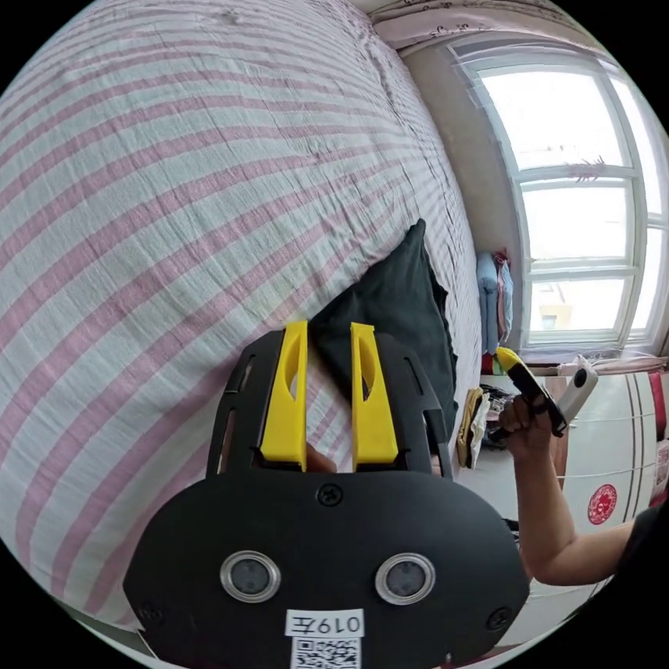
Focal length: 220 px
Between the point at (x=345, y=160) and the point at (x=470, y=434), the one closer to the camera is the point at (x=345, y=160).
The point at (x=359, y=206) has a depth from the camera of two hundred sixty-eight millimetres.
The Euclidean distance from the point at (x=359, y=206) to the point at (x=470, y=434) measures one thousand fifty-five millimetres.
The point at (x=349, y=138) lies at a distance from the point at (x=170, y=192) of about two hundred eighty-six millimetres.
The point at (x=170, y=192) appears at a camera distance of ninety-six millimetres.
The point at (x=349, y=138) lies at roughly two hundred fifty-one millimetres from the camera.
